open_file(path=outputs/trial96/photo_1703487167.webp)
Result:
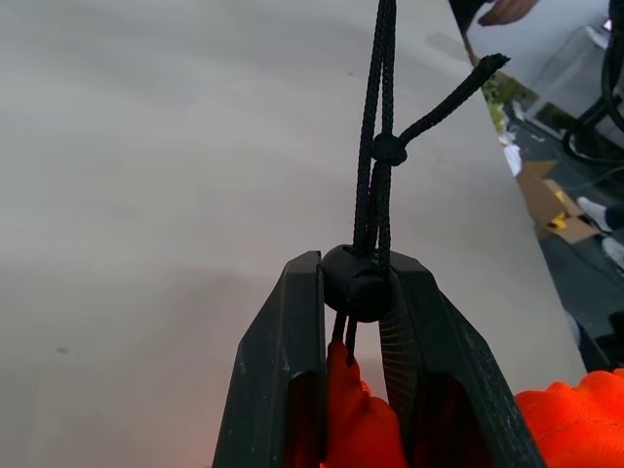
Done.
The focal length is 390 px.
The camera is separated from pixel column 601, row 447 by 3 inches.
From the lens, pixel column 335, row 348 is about 3 inches away.
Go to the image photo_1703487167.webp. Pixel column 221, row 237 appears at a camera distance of 6 inches.
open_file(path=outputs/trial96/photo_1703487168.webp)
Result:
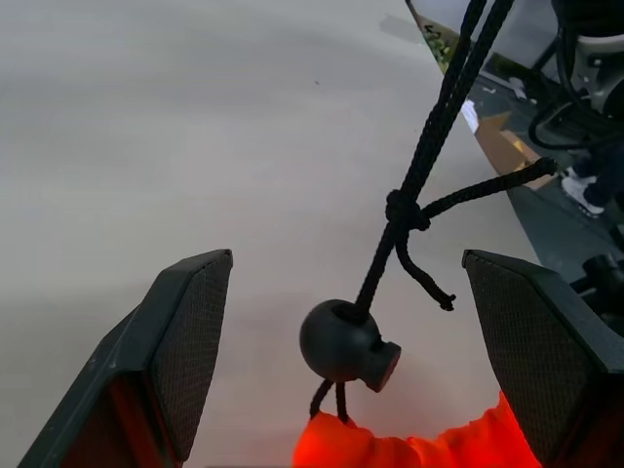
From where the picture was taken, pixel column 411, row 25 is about 17 inches away.
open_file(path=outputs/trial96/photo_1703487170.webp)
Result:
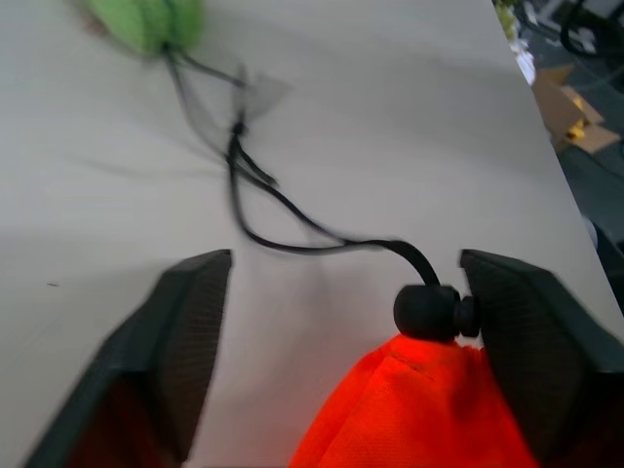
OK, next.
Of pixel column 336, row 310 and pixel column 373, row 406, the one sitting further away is pixel column 336, row 310.
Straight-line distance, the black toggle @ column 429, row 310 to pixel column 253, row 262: 2 inches.
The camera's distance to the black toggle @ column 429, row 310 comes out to 4 inches.
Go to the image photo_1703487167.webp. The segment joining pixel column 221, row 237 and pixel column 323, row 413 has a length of 4 inches.
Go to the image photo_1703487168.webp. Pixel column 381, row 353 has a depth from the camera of 4 inches.
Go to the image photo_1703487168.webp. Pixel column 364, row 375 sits 4 inches from the camera.
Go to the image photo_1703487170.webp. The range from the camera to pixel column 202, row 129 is 6 inches.
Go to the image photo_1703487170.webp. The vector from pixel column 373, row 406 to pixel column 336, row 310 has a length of 2 inches.
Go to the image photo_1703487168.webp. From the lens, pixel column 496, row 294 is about 4 inches away.
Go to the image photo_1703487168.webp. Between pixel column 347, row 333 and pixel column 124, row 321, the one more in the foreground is pixel column 124, row 321.
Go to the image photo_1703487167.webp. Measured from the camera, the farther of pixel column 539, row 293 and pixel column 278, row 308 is pixel column 539, row 293.
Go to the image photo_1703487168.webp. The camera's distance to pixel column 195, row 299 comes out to 3 inches.
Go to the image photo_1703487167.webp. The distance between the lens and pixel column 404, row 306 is 3 inches.
